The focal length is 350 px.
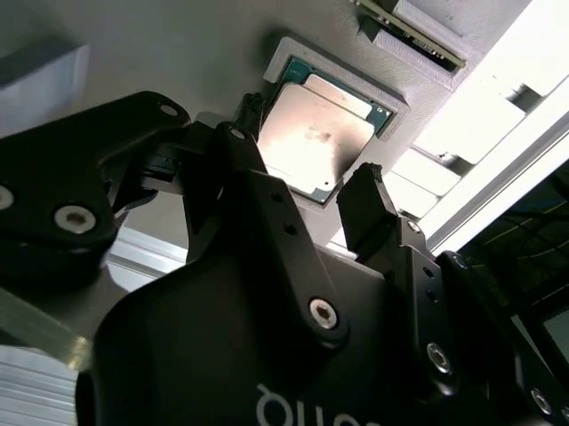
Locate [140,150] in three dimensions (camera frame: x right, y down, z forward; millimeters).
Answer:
(-38, -16, 94)

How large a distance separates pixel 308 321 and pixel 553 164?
0.569 feet

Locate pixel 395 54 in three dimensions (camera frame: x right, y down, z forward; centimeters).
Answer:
(3.7, -5.2, 11.5)

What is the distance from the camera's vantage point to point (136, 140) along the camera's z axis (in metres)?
0.089

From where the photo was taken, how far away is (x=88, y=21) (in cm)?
13.4

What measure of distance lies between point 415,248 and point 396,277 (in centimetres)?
1.8

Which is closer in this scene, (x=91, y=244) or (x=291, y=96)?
(x=91, y=244)

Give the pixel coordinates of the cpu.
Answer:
[316, 140]

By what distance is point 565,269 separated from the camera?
133.6 centimetres

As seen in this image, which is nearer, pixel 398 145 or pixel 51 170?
pixel 51 170

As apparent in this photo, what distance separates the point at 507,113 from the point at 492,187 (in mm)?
42

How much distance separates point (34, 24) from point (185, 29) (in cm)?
5.9

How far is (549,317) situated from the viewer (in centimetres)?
104.4

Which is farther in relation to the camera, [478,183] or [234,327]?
[478,183]

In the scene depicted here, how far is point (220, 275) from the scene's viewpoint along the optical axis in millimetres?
75

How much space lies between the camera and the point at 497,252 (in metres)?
1.310

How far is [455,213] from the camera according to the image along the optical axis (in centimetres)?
19.6

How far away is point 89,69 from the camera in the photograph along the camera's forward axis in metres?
0.145
